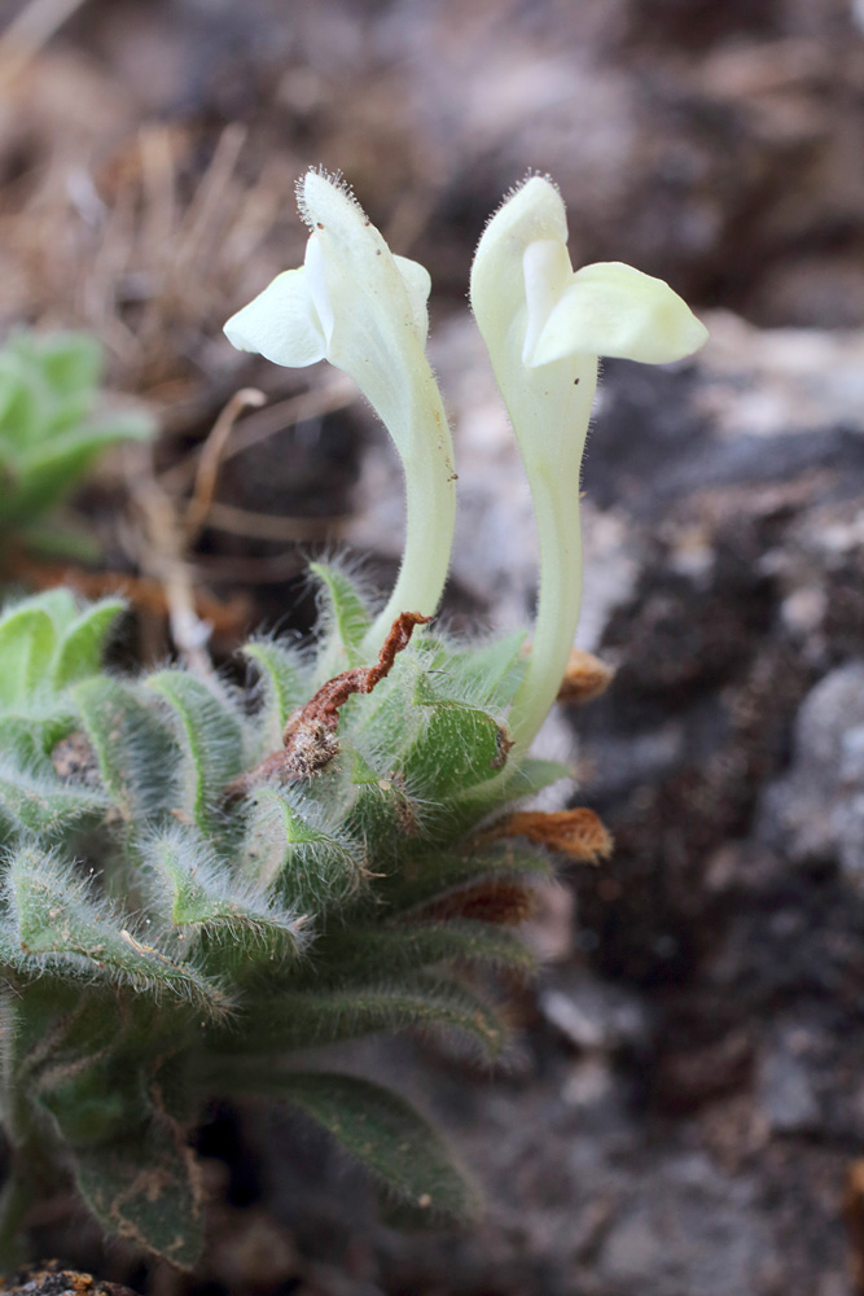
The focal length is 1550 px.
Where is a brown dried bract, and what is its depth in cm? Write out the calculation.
Pixel: (325, 716)
Edge pixels: (242, 796), (419, 612)
Span in the image = √((419 - 242)² + (796 - 612)²) = 255 px
Actual span ≈ 1.4 cm
Depth = focal length · actual span / span in the image = 1550 · 1.4 / 255 = 8.5 cm
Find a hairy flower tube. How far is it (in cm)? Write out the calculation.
Pixel: (558, 389)
Edge pixels: (517, 757), (553, 187)
Span in the image = √((553 - 517)² + (757 - 187)²) = 571 px
Actual span ≈ 3.0 cm
Depth = focal length · actual span / span in the image = 1550 · 3.0 / 571 = 8.1 cm
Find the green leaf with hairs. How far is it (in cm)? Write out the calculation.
Pixel: (364, 1018)
Edge pixels: (232, 1030), (488, 1007)
Span in the image = √((488 - 232)² + (1030 - 1007)²) = 257 px
Actual span ≈ 1.5 cm
Depth = focal length · actual span / span in the image = 1550 · 1.5 / 257 = 9.0 cm
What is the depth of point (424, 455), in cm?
8.7
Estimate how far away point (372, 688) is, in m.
0.083
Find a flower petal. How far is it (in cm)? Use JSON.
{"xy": [619, 319], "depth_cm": 7.7}
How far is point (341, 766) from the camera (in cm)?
8.4
